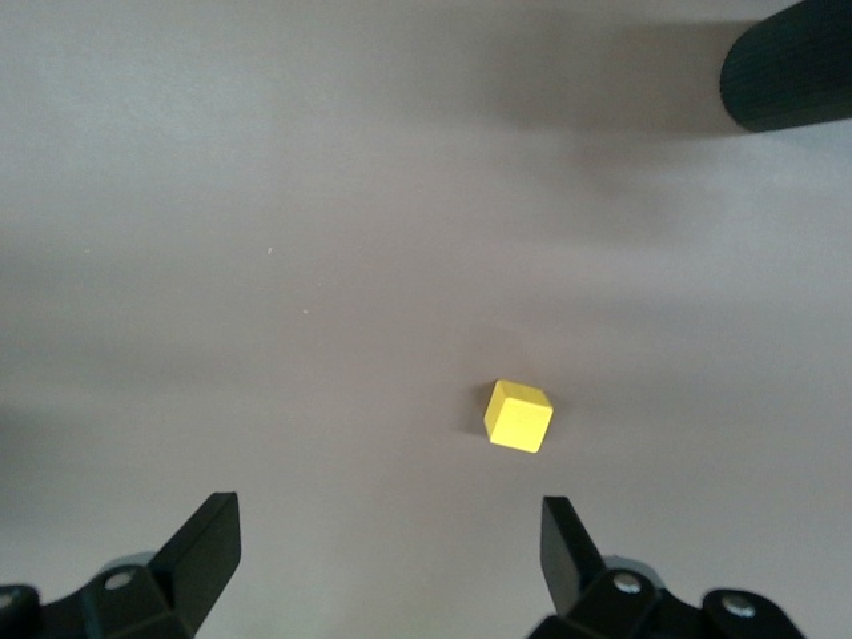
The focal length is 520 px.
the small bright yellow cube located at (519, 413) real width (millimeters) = 60
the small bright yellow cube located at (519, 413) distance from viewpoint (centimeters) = 47.9
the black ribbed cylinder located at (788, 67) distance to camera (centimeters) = 36.2
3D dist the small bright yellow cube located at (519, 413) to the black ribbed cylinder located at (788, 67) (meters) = 0.337
